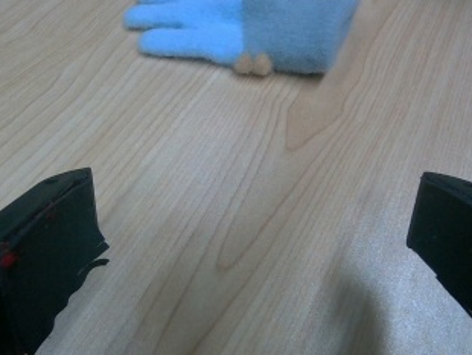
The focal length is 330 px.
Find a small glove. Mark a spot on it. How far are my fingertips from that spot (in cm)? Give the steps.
Where the fingertips would meet: at (250, 194), depth ≈ 11.4 cm
Small glove: at (256, 31), depth ≈ 16.6 cm
Ahead = object depth - fingertip depth = 16.6 - 11.4 = 5.2 cm
Right of the fingertips ≈ 0.8 cm
Down from the fingertips ≈ -7.9 cm
Total distance = sqrt(ahead^2 + right^2 + down^2) = sqrt(5.2^2 + 0.8^2 + (-7.9)^2) = 9.5 cm
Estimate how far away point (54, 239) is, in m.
0.070
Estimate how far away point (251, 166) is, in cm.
13.9
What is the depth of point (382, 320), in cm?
10.4
